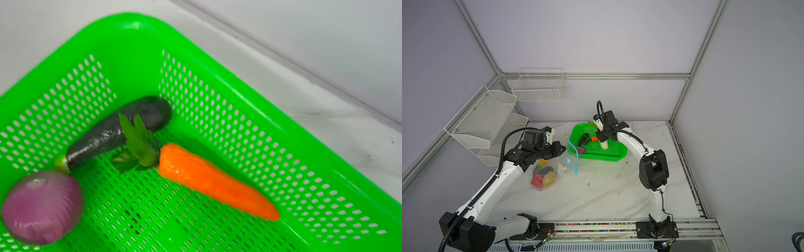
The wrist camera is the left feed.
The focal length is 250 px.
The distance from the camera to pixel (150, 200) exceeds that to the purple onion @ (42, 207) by 7.6 cm.
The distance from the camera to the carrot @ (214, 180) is 26.5 cm.
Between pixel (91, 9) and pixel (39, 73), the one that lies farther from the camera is pixel (91, 9).
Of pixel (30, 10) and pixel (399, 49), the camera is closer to pixel (399, 49).
